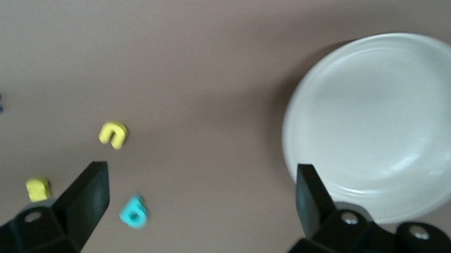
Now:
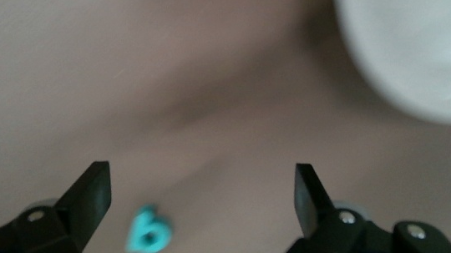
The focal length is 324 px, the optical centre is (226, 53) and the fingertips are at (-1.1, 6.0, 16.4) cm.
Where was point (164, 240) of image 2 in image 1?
[143, 220]
